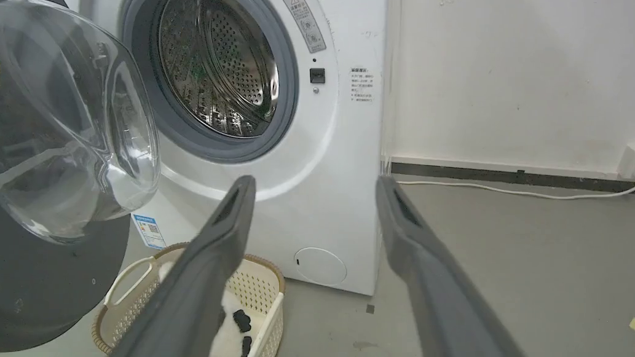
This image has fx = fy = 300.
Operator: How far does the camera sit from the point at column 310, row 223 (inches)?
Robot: 22.9
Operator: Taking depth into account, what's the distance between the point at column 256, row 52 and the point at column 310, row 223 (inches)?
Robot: 19.5
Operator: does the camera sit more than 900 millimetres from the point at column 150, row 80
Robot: no
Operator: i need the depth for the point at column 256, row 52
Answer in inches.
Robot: 31.1
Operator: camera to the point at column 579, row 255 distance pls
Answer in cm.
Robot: 73.6
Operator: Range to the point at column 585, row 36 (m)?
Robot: 0.735
